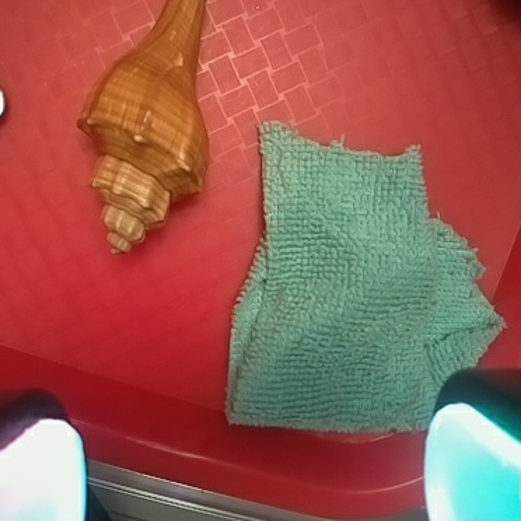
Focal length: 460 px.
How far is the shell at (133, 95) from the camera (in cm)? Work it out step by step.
True size ~ 2.5 cm
Opposite edges: (90, 95), (195, 97)
Size in the image = sqrt((195 - 90)**2 + (97 - 95)**2) = 105 px
Distance from the camera = focal length * true size / size in the image = 460 * 2.5 / 105 = 11.0 cm
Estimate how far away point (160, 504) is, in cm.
14.7
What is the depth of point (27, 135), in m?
0.13
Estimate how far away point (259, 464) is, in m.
0.14
